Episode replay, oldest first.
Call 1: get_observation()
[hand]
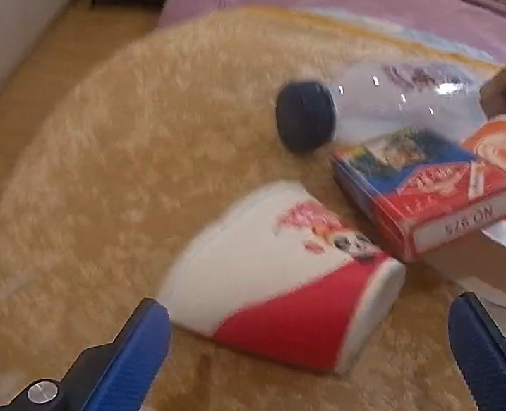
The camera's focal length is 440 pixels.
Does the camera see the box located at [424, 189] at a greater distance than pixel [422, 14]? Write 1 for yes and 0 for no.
0

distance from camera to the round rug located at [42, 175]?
around 19.3cm

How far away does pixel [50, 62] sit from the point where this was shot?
around 145.3cm

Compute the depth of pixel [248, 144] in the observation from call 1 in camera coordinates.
around 23.3cm

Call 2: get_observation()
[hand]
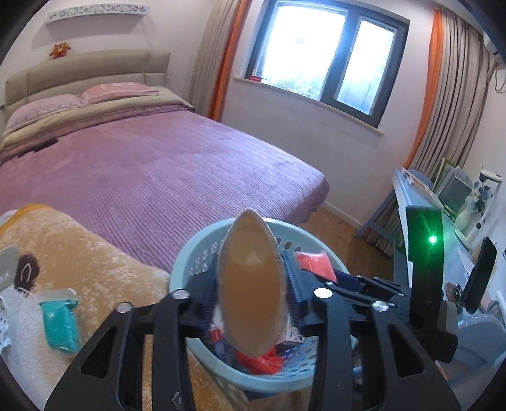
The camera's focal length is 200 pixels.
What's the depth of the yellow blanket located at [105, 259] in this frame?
around 15.8cm

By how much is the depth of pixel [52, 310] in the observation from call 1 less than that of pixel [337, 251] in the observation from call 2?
124.4cm

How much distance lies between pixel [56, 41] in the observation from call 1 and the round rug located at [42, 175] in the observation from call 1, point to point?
around 165.7cm

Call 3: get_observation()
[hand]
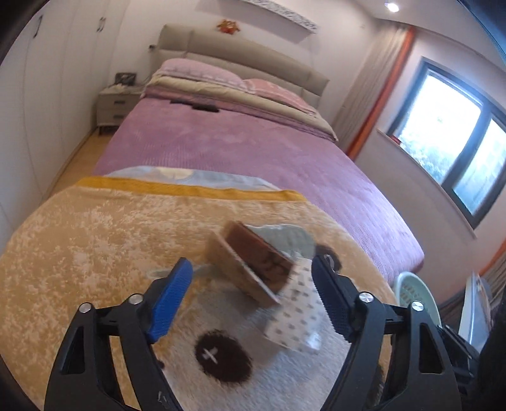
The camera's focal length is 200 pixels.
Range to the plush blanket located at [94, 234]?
around 14.8cm

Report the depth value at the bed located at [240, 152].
around 81.7cm

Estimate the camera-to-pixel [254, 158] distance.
around 81.8cm

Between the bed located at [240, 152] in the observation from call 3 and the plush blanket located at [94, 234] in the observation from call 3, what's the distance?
around 72.9cm

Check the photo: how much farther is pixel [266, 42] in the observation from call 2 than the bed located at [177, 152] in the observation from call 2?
around 73.6cm

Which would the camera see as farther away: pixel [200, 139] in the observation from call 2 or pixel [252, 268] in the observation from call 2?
pixel [200, 139] in the observation from call 2

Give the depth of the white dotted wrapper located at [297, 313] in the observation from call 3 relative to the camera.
around 13.6cm

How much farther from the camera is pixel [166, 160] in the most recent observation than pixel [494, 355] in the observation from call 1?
51.5cm

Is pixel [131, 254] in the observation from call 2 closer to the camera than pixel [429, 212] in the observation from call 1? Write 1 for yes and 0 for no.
0

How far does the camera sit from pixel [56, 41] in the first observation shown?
around 155.0cm

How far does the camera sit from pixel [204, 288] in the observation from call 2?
around 8.4cm

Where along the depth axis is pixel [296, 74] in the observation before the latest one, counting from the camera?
around 155.6cm

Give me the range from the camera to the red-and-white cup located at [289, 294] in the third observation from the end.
around 14.1cm

